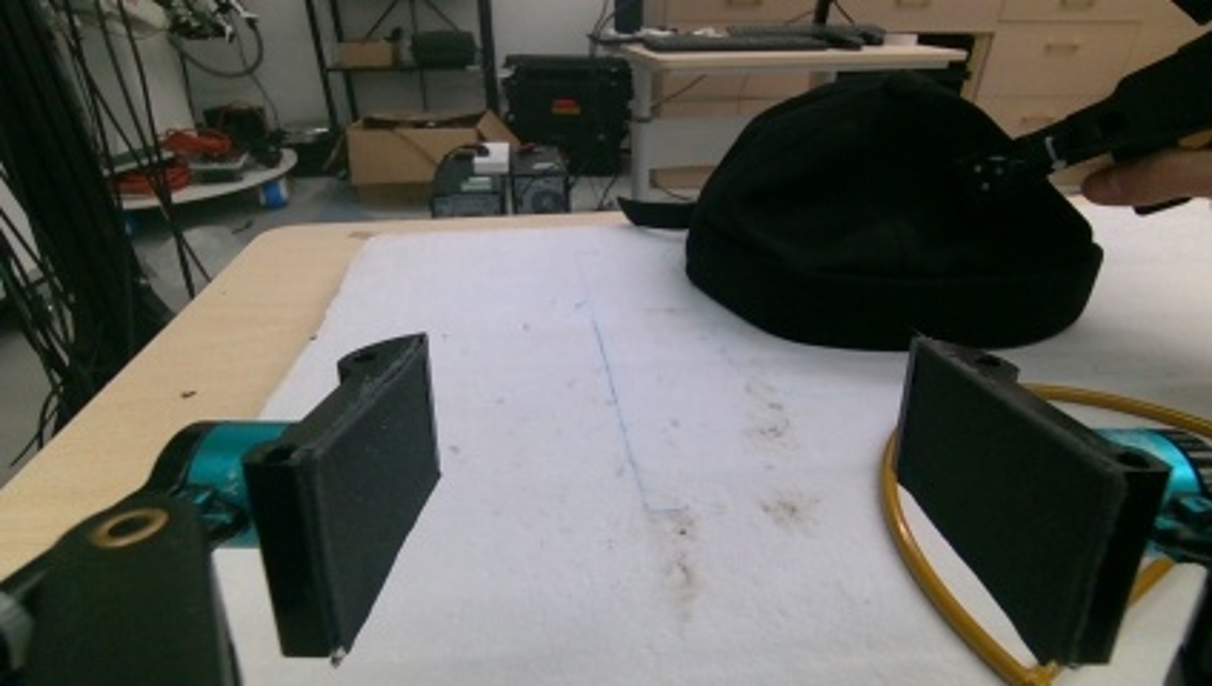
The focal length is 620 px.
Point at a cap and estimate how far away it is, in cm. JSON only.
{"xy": [890, 215], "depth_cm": 28.1}
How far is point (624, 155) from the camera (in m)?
2.87
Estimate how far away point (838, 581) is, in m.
0.18
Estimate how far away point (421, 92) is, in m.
3.10
